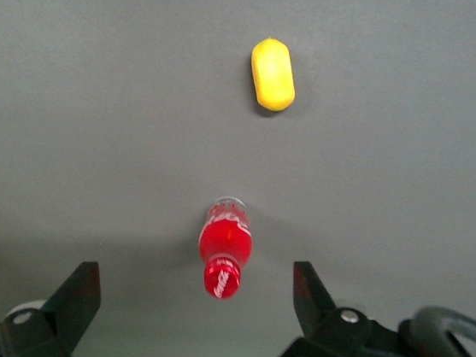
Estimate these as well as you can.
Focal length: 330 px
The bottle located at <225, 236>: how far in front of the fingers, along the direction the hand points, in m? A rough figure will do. Roughly 0.14 metres.
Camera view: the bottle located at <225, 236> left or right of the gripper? Right, no doubt.
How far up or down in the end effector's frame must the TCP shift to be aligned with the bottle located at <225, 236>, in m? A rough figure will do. Go 0.04 metres down.
